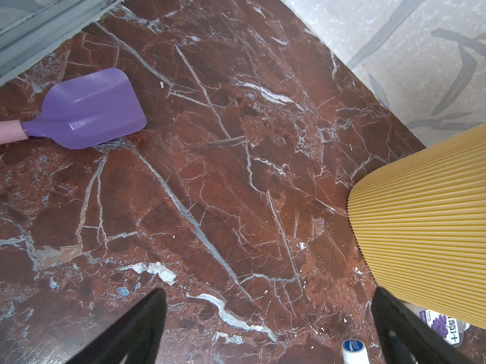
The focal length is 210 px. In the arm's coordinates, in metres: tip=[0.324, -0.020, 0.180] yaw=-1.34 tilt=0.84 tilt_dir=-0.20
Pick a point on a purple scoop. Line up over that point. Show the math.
Purple scoop: at (92, 111)
Spot straight below the gripper: (205, 268)
Error right in the picture ~ -0.128 m
Error up in the picture ~ 0.150 m
Picture right, in the arm's axes = (cos(yaw), sin(yaw)) = (cos(-1.34), sin(-1.34)) = (0.229, -0.973)
Picture up, in the arm's axes = (-sin(yaw), cos(yaw)) = (0.973, 0.229)
Move = error right * picture right + error up * picture up = -0.128 * (0.229, -0.973) + 0.150 * (0.973, 0.229) = (0.117, 0.159) m
New position = tip + move = (0.324, -0.020) + (0.117, 0.159) = (0.441, 0.139) m
Length of the move = sqrt(0.117**2 + 0.159**2) = 0.197 m
Lined up already (within 0.02 m)? 0.197 >= 0.02, so no
